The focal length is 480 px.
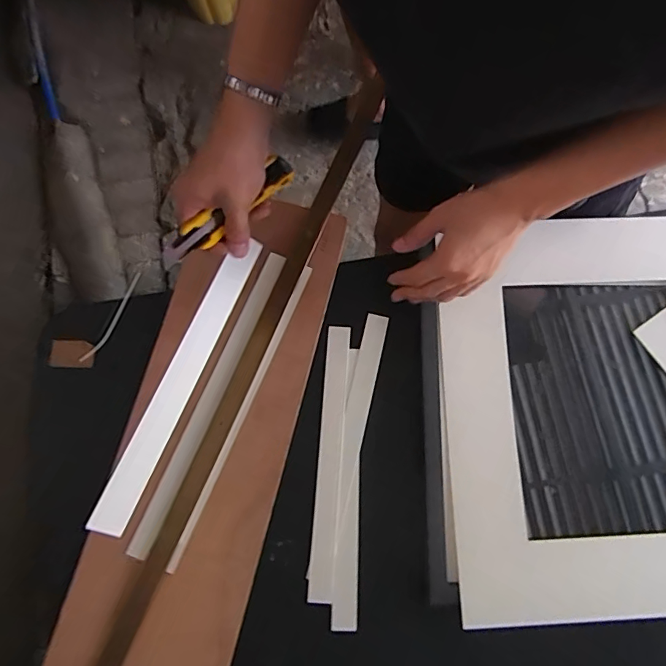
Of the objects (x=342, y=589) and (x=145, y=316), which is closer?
(x=342, y=589)

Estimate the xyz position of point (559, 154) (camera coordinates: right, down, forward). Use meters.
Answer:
(0.188, -0.147, 0.385)

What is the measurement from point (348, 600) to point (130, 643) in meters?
0.223

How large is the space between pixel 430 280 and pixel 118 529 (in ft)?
1.144

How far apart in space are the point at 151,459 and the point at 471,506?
341 mm

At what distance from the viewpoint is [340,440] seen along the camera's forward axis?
21.30 inches

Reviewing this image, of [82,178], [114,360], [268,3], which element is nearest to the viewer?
[268,3]

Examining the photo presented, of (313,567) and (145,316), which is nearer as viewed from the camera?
(313,567)

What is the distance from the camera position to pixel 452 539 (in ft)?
1.642

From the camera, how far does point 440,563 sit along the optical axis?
1.615 ft

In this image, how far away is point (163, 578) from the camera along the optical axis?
0.517m

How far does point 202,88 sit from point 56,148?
1.519 ft

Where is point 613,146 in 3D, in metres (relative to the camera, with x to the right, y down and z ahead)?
(0.222, -0.147, 0.364)

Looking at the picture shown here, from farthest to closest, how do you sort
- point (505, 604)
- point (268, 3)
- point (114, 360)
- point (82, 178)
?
point (82, 178)
point (114, 360)
point (505, 604)
point (268, 3)

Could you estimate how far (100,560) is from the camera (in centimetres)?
52.1

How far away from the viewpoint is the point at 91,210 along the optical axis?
142.5cm

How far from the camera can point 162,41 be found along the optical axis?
1.570 meters

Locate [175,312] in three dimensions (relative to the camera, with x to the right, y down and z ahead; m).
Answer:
(-0.182, -0.023, 0.584)

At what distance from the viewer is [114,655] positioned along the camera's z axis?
1.661ft

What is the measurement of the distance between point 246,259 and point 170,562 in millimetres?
327

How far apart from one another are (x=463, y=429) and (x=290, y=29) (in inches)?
17.94

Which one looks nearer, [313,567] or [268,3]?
[268,3]

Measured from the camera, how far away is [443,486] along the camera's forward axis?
1.677 feet
